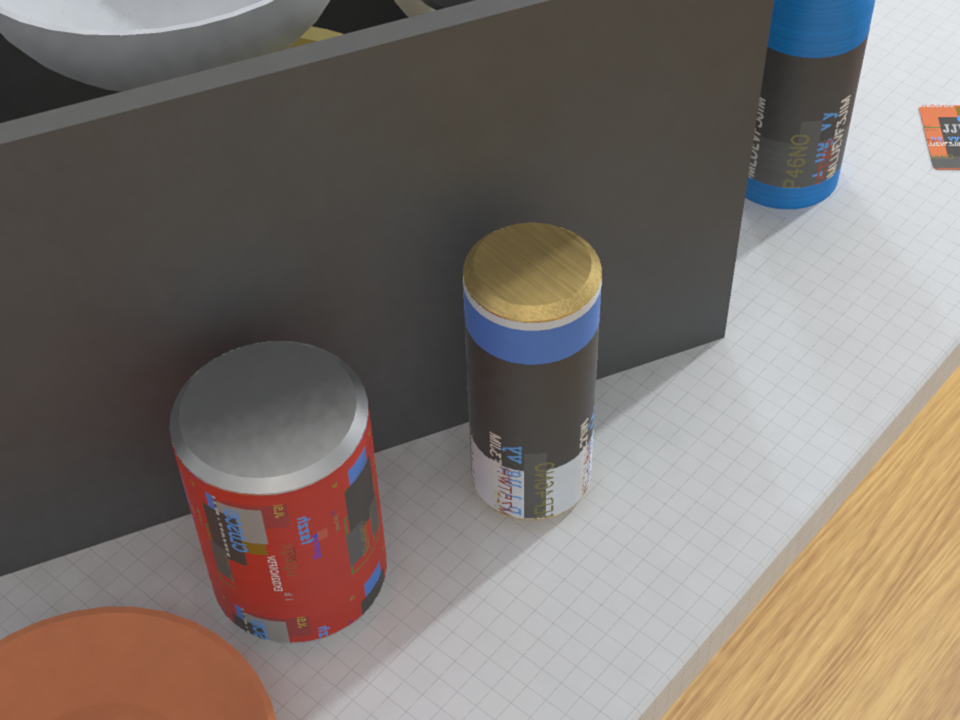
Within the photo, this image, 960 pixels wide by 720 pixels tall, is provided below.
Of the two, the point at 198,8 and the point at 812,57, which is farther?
the point at 812,57

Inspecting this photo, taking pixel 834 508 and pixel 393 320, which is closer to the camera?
pixel 393 320

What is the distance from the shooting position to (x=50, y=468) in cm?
60.9

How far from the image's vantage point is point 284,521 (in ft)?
1.809

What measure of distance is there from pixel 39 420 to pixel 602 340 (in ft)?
0.827

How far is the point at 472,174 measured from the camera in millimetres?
585

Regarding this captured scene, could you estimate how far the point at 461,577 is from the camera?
2.095ft

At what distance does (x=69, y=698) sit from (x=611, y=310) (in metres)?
0.283

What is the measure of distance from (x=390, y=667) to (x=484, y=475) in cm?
9.1

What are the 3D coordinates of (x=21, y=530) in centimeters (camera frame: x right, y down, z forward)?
(-19.1, 7.1, 62.8)

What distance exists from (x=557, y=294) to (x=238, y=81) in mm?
140

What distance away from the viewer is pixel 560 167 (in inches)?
23.67

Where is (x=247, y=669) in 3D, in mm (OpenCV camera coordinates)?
(-90, 120, 584)

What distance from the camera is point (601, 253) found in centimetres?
64.8

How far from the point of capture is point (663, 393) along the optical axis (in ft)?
2.309

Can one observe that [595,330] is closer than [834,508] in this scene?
Yes

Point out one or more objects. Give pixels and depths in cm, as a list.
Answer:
- can (531, 367): 57.8 cm

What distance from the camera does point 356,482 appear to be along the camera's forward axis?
1.848 ft
